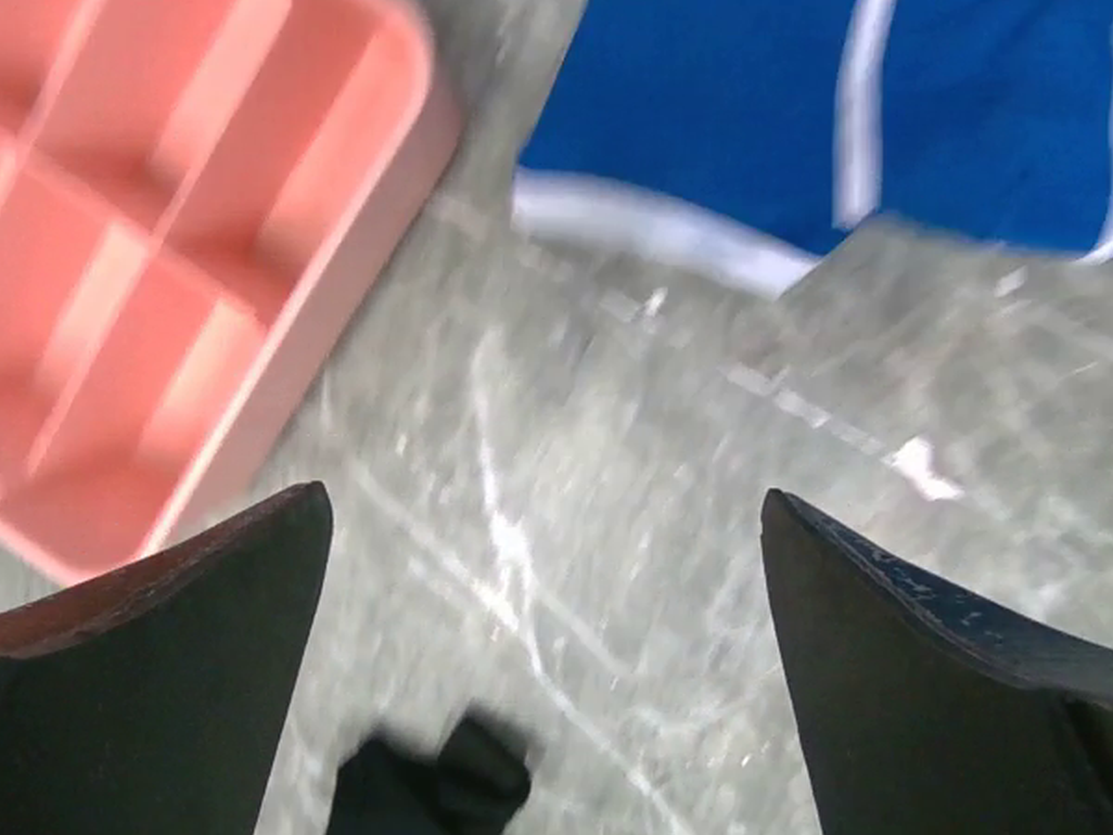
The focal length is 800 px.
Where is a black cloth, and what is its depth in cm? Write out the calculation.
Location: (418, 804)
Endpoints: (338, 782), (529, 782)
Size in pixels = 529 − 338 = 191 px
True size ≈ 8.2 cm
Distance = focal length × true size ÷ size in pixels = 800 × 8.2 ÷ 191 = 34.3 cm
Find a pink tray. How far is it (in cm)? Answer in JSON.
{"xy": [123, 147], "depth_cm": 32.4}
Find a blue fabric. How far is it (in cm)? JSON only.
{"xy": [690, 110], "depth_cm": 31.6}
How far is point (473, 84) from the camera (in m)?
0.334
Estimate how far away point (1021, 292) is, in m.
0.322
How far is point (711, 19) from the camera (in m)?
0.312
